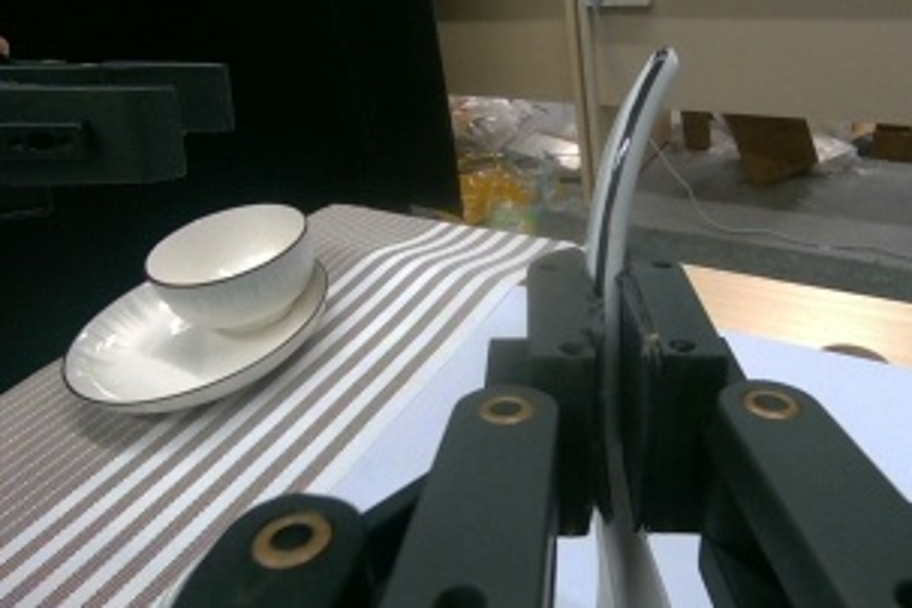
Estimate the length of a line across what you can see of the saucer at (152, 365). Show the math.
Physical size ≈ 17.2 cm
Edge pixels: (66, 356), (309, 331)
Size in the image = √((309 − 66)² + (356 − 331)²) = 244 px
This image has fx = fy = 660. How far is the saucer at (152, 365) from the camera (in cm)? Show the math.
Depth = focal length × physical size / size in the image = 660 × 17.2 / 244 = 46.5 cm
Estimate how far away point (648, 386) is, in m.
0.08
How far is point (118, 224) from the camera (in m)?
0.93
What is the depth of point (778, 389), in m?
0.07
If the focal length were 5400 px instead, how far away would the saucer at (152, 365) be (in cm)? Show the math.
Depth = focal length × physical size / size in the image = 5400 × 17.2 / 244 = 380.7 cm
